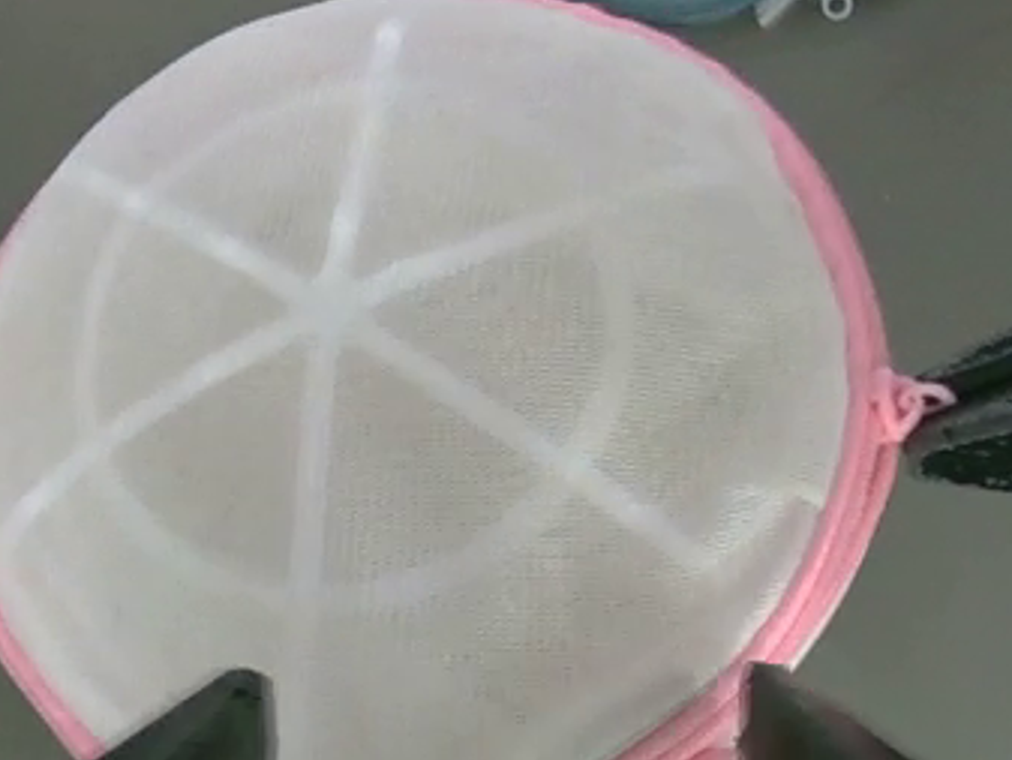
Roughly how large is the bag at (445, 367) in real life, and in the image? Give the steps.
Real size ≈ 12.1 cm
Endpoints: (279, 711), (614, 22)
Apparent size = √((614 − 279)² + (711 − 22)²) = 766 px
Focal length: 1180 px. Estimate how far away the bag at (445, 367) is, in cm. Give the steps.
Distance = focal length × real size ÷ apparent size = 1180 × 12.1 ÷ 766 = 18.6 cm
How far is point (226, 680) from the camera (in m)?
0.138
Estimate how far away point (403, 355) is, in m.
0.172
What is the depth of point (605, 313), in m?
0.170
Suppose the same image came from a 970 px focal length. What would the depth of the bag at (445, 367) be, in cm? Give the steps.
Distance = focal length × real size ÷ apparent size = 970 × 12.1 ÷ 766 = 15.3 cm
